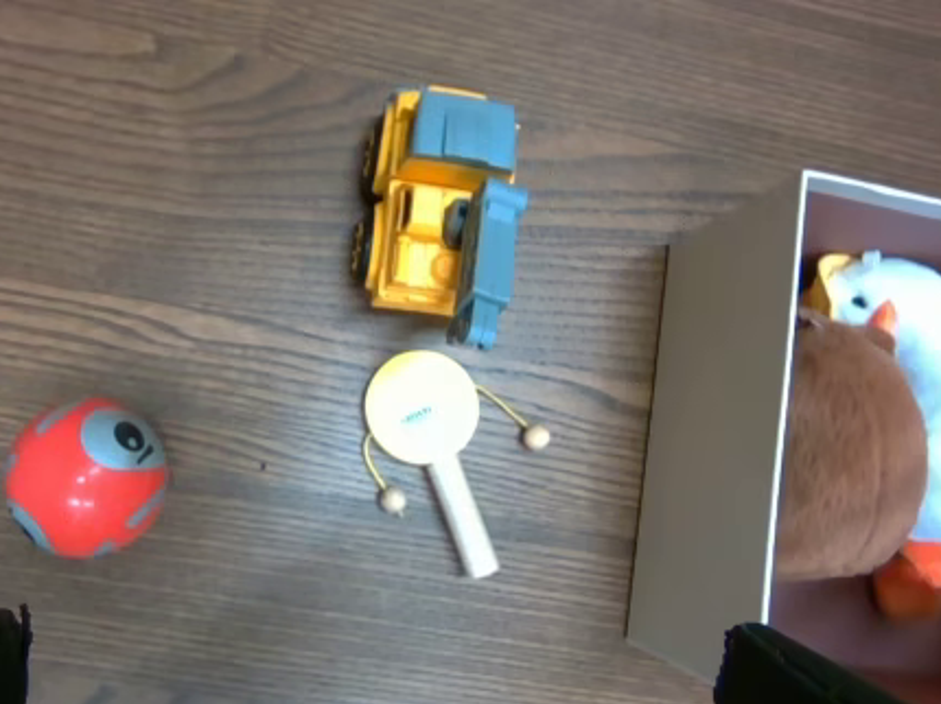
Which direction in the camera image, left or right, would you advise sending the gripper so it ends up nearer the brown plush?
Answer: right
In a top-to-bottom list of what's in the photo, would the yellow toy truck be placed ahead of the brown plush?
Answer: yes
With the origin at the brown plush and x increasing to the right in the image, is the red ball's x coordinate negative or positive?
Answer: negative
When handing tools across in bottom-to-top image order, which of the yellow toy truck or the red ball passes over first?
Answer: the red ball
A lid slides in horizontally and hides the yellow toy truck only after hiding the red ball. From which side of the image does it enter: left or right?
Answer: left
